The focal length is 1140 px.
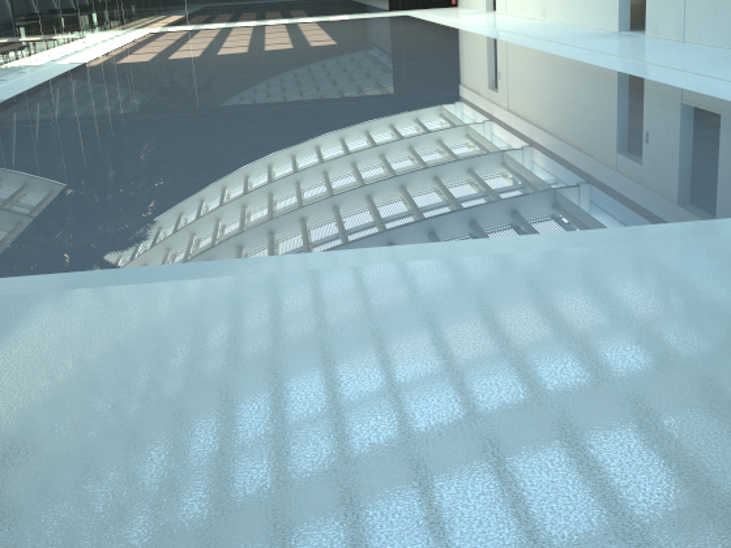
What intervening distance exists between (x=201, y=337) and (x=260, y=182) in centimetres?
421

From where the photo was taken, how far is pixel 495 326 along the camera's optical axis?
4.78 meters

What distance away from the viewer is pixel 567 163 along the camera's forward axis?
891 centimetres

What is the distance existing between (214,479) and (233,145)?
7969 mm

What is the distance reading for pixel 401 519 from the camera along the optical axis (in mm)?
3087

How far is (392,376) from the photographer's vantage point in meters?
4.26

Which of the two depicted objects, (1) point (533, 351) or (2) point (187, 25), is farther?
(2) point (187, 25)

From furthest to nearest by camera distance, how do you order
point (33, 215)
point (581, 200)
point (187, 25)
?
point (187, 25) → point (33, 215) → point (581, 200)

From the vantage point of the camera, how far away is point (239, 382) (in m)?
4.31

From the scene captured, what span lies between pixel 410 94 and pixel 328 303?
969 centimetres

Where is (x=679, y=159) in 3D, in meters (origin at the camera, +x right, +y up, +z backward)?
(2.37, 0.85, -8.75)

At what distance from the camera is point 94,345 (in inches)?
194

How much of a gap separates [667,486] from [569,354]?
1229 mm

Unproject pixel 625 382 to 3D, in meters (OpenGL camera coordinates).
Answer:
(0.93, -0.39, -4.02)

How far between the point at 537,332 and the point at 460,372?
0.56 m

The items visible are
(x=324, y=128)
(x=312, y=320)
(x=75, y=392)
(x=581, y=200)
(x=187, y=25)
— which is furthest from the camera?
(x=187, y=25)

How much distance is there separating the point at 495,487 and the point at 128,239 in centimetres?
447

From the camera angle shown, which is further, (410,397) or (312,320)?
(312,320)

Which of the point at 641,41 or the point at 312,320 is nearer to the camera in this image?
the point at 312,320

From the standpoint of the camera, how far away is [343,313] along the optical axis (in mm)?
5129

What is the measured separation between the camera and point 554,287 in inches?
209

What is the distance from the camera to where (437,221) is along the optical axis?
7.16 m

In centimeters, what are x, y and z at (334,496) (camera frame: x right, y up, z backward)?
(-9, -65, -327)
